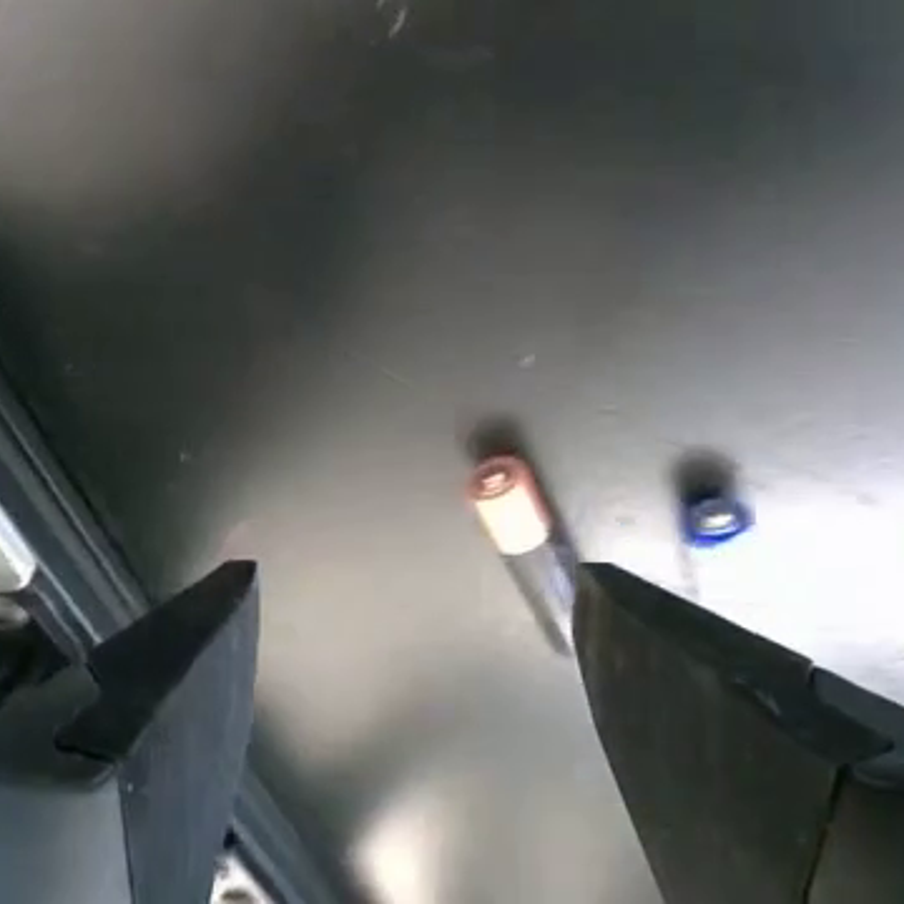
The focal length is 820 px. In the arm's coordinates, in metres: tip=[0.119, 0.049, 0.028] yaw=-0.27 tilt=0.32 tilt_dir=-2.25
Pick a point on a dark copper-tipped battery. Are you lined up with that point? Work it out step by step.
Dark copper-tipped battery: pixel (503, 490)
Where the gripper would land: (428, 449)
Error right in the picture ≈ 0.012 m
Error up in the picture ≈ -0.004 m
Picture right, in the arm's axes = (cos(yaw), sin(yaw)) = (cos(-0.27), sin(-0.27)) = (0.964, -0.267)
Picture up, in the arm's axes = (-sin(yaw), cos(yaw)) = (0.267, 0.964)
Move = error right × picture right + error up × picture up = 0.012 × (0.964, -0.267) + (-0.004) × (0.267, 0.964) = (0.011, -0.007) m
Target = tip + move = (0.119, 0.049) + (0.011, -0.007) = (0.130, 0.042) m
Distance to move = √(0.011² + (-0.007)²) = 0.013 m
Lined up (within 0.02 m)? 0.013 < 0.02, so yes
